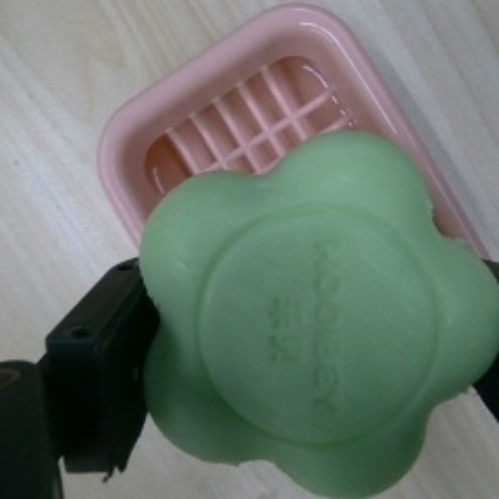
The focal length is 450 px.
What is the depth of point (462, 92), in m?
0.153
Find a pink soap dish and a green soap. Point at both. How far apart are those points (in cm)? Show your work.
Pink soap dish: at (283, 86), depth: about 14.2 cm
Green soap: at (331, 308), depth: about 6.9 cm
Difference across the image: about 6.0 cm
Depth difference = 14.2 - 6.9 = 7.3 cm
Total distance = sqrt(difference across the image^2 + depth difference^2) = sqrt(6.0^2 + 7.3^2) = 9.4 cm
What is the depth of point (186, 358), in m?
0.074
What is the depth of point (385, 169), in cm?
7.1
